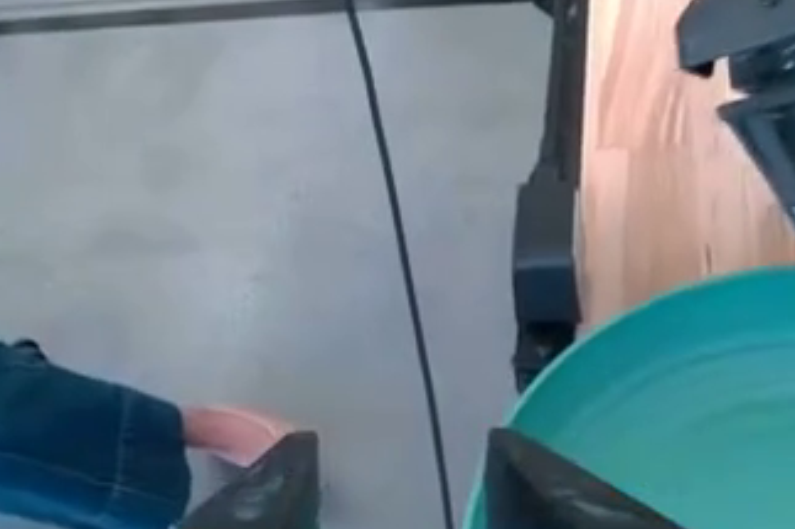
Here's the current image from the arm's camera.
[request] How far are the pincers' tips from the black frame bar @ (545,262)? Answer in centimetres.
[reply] About 22 cm from the black frame bar @ (545,262).
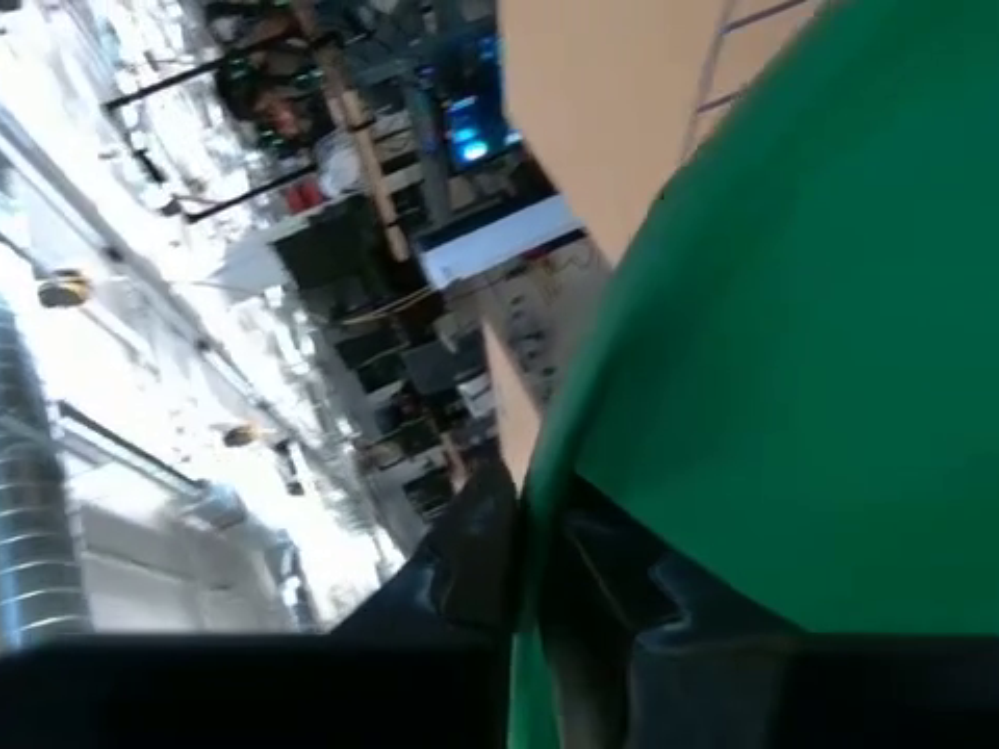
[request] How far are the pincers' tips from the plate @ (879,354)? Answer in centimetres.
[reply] About 7 cm from the plate @ (879,354).
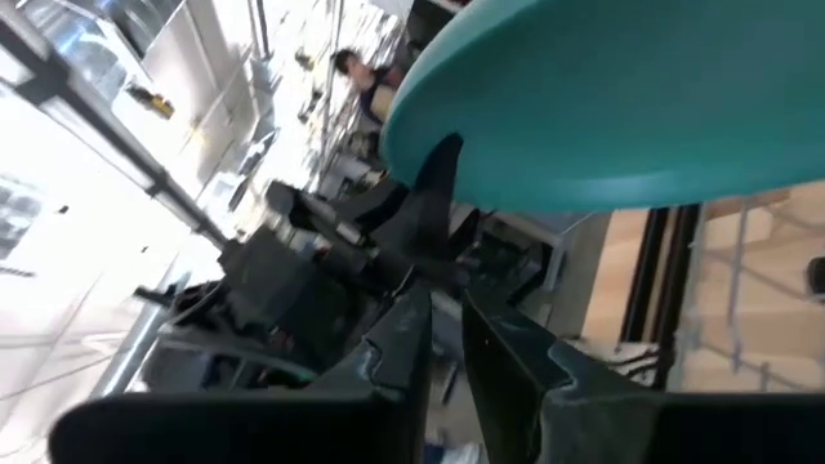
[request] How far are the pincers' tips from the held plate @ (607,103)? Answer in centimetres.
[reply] About 13 cm from the held plate @ (607,103).
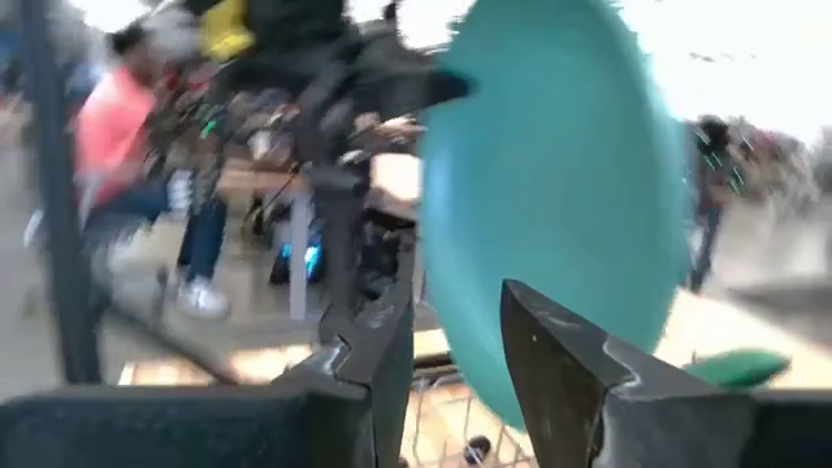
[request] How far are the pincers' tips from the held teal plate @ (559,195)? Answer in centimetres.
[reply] About 14 cm from the held teal plate @ (559,195).
